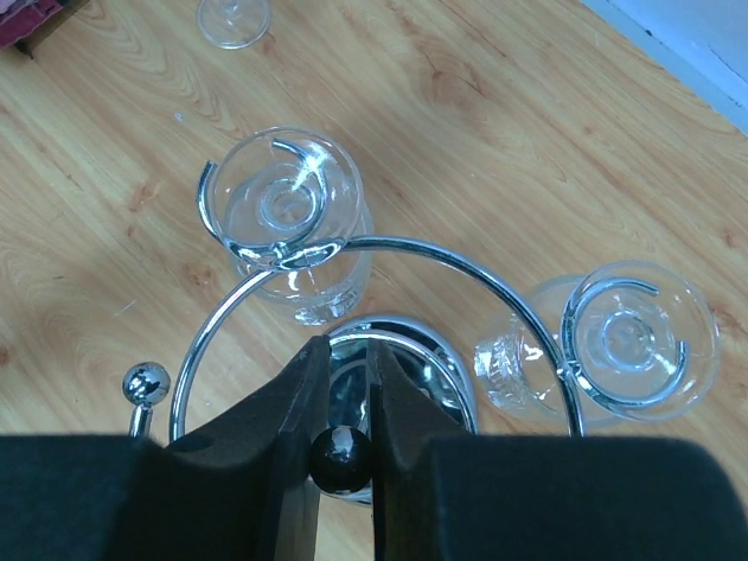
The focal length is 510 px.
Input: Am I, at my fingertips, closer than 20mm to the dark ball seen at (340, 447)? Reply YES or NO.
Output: NO
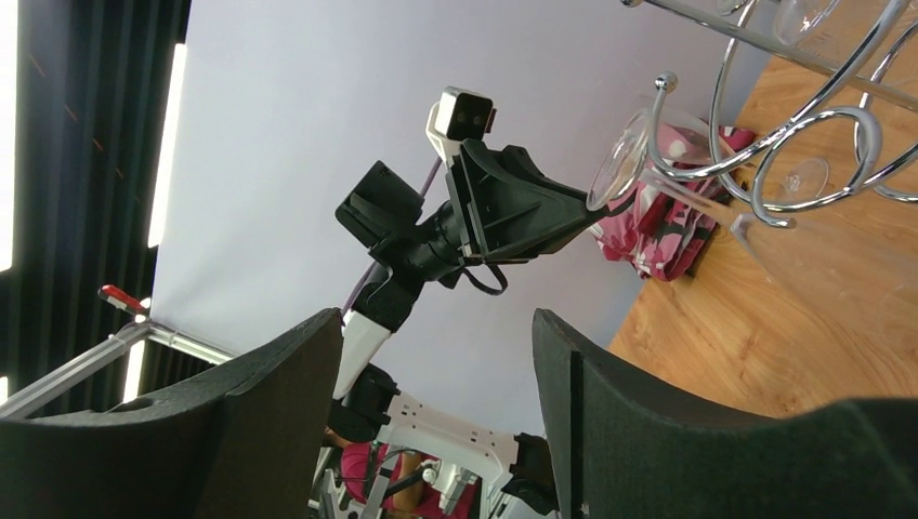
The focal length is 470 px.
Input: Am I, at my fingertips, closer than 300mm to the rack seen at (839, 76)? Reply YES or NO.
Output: YES
